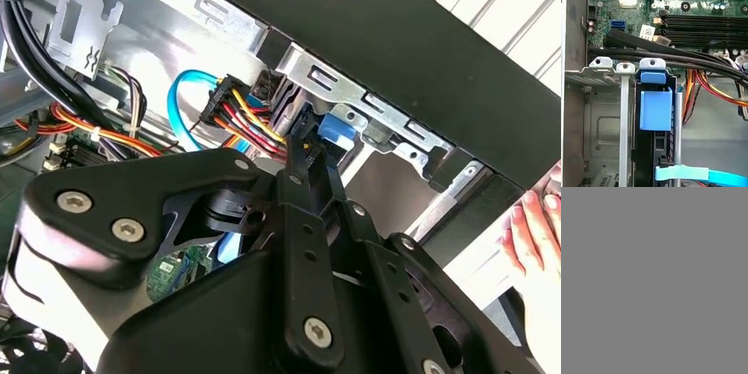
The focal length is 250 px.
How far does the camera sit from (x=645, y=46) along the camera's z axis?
237 millimetres

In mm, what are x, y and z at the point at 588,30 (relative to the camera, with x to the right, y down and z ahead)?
(-81, -76, 301)

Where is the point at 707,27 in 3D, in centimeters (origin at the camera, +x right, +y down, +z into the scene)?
(6.4, -7.9, 30.3)

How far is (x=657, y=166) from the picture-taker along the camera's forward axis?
0.539ft

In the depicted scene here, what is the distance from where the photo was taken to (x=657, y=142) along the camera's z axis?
0.554 feet

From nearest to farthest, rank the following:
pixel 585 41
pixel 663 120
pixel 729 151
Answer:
pixel 663 120 < pixel 585 41 < pixel 729 151

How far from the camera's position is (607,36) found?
24.9 centimetres

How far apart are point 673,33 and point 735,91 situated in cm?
11.1

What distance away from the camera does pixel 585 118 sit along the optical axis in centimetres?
31.1

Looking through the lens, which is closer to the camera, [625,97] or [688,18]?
[625,97]

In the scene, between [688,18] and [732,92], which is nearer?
[688,18]

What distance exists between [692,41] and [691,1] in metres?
0.051

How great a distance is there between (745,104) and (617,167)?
0.177 meters

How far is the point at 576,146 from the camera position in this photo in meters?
0.267

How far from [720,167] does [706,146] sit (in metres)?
0.034

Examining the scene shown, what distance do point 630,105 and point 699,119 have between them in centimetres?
17.1

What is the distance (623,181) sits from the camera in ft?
0.538

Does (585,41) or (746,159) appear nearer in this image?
(585,41)

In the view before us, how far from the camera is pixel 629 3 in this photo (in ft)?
1.007

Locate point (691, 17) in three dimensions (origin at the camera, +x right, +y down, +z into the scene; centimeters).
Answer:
(4.4, -9.2, 30.4)

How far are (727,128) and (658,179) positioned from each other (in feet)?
0.641

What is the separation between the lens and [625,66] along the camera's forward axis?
0.166m

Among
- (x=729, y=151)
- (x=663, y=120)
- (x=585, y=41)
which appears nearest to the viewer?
(x=663, y=120)
